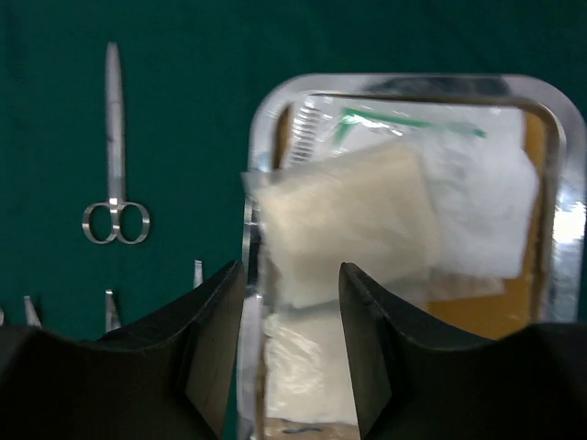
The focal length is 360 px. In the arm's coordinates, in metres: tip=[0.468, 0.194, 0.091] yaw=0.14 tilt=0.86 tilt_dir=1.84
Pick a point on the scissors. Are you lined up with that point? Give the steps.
Scissors: at (116, 202)
Going straight down, the gripper lands at: (299, 251)
Error right in the image ≈ -0.129 m
Error up in the image ≈ 0.027 m
Image right, in the arm's axes = (cos(yaw), sin(yaw)) = (cos(0.14), sin(0.14)) = (0.990, 0.140)
Image up, in the arm's axes = (-sin(yaw), cos(yaw)) = (-0.140, 0.990)
Move = error right · image right + error up · image up = -0.129 · (0.990, 0.140) + 0.027 · (-0.140, 0.990) = (-0.131, 0.009) m
Goal = tip + move = (0.468, 0.194) + (-0.131, 0.009) = (0.337, 0.203) m
Length of the move = √((-0.131)² + 0.009²) = 0.131 m
Lined up (within 0.02 m)? 0.131 ≥ 0.02, so no
